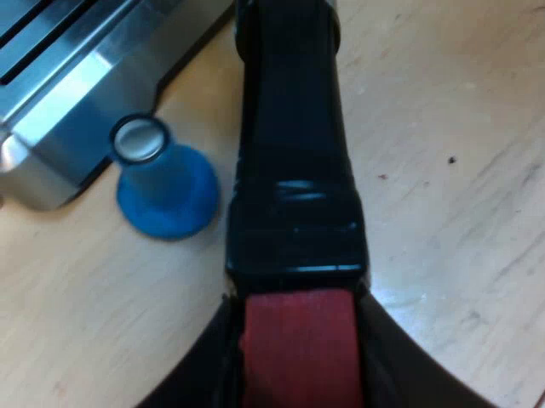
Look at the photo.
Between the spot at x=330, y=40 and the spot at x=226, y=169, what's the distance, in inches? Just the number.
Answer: 6.4
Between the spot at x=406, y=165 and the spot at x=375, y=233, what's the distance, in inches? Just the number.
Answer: 1.7
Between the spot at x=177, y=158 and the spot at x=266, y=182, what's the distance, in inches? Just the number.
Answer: 5.2
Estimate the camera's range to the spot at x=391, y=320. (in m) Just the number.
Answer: 0.098
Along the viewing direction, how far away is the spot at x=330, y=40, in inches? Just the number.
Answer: 4.6
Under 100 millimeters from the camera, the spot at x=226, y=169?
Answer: No.
